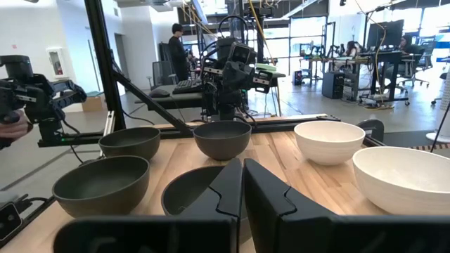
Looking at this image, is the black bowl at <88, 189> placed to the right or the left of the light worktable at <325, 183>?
Left.
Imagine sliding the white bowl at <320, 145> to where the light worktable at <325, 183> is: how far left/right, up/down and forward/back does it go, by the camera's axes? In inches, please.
0.0 inches right / 2.9 inches down / 0.9 inches back.
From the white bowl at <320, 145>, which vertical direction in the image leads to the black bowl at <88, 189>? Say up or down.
Down.
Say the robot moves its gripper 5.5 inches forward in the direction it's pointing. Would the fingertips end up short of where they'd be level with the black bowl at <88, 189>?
Yes.
